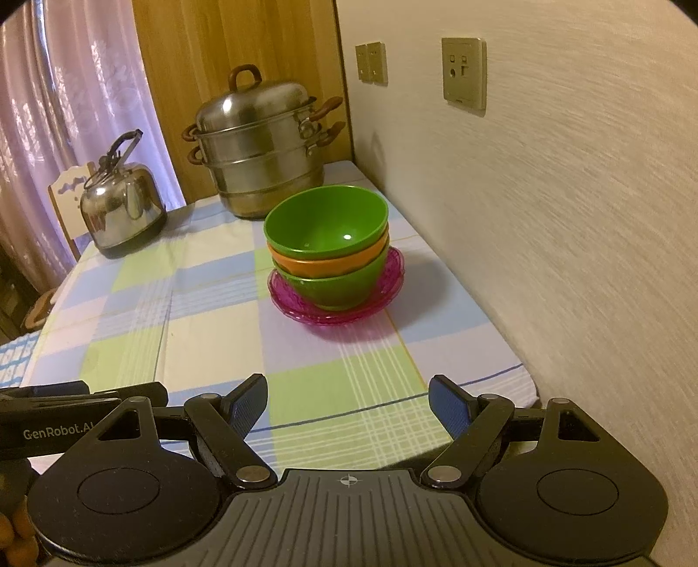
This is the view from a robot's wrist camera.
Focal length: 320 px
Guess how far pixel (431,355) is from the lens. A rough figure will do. Around 0.37 meters.
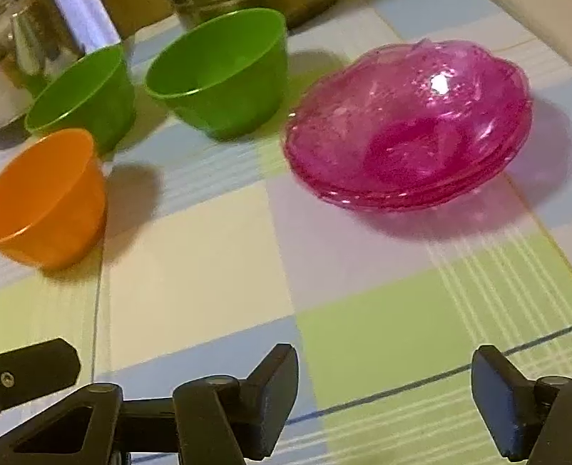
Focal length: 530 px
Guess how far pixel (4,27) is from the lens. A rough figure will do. Around 0.62 meters.
